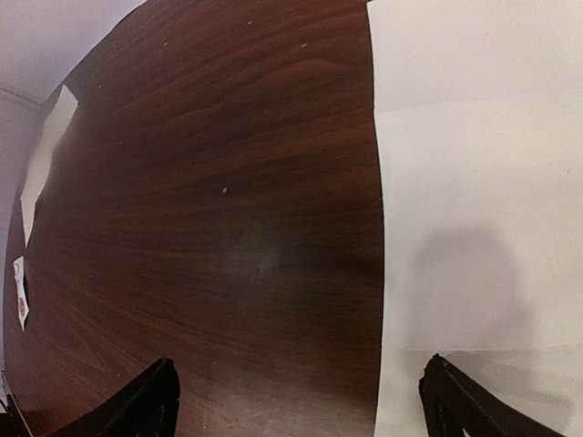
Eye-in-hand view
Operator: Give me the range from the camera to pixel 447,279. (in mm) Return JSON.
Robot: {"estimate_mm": 98}
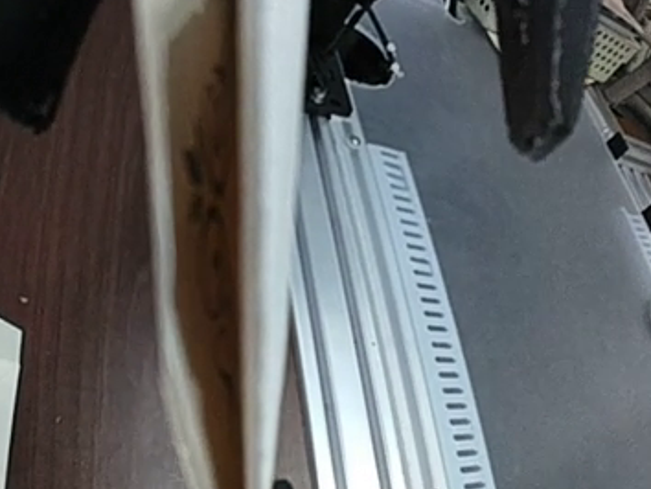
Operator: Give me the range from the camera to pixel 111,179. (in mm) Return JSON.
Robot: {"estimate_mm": 359}
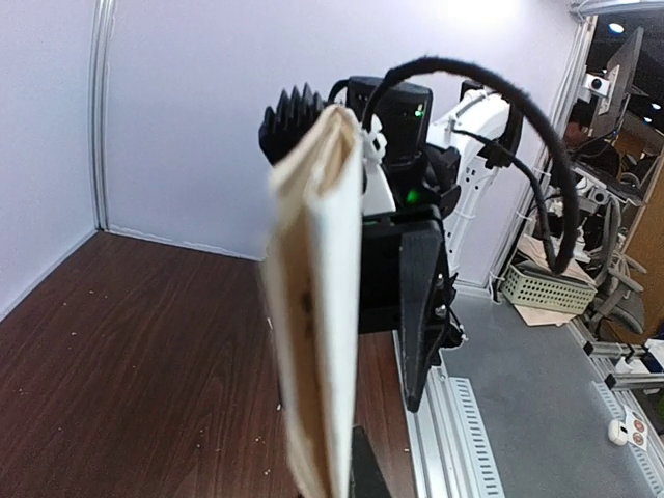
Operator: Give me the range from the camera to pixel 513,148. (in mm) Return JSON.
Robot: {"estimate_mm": 438}
